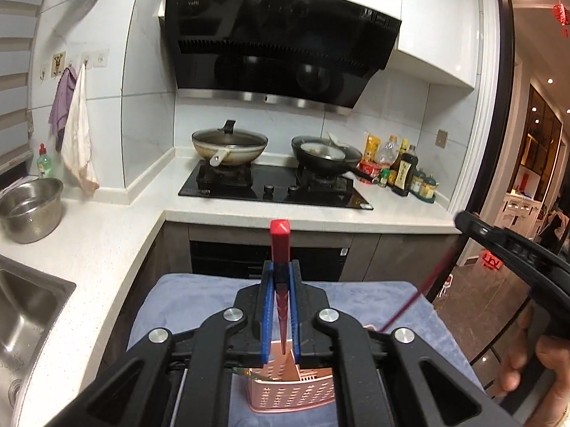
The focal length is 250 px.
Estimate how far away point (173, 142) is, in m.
1.190
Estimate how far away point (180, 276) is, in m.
0.569
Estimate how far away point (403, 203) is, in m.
1.068
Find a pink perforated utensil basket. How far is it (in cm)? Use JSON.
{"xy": [295, 389], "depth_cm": 24.1}
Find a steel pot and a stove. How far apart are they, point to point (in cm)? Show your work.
Steel pot: pixel (226, 145), depth ≈ 86.9 cm
Stove: pixel (233, 179), depth ≈ 98.8 cm
Gap across the image ≈ 11.6 cm
Depth gap = 98.8 − 86.9 = 11.9 cm
Total distance = √(gap across the image² + depth gap²) = √(11.6² + 11.9²) = 16.6 cm
